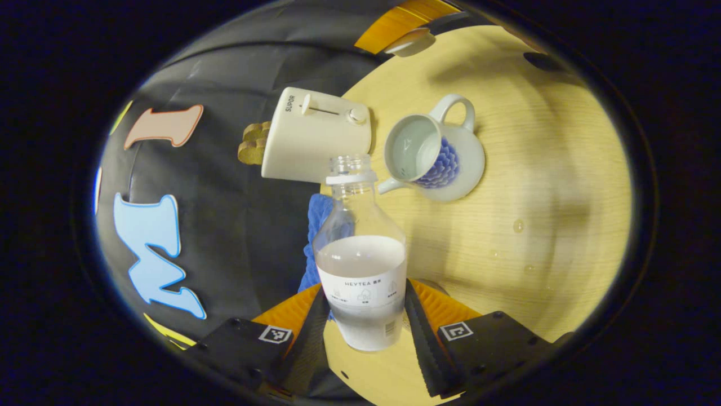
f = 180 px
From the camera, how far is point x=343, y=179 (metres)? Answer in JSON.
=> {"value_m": 0.100}
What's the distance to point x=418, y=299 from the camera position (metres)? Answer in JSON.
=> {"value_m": 0.104}
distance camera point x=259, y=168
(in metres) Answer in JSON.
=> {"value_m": 0.362}
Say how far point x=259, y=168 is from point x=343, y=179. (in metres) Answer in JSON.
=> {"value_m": 0.357}
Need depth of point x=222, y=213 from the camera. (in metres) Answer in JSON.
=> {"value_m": 0.315}
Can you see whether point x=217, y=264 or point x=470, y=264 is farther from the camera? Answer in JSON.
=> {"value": "point x=217, y=264"}
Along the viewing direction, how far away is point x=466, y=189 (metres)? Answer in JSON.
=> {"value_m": 0.144}
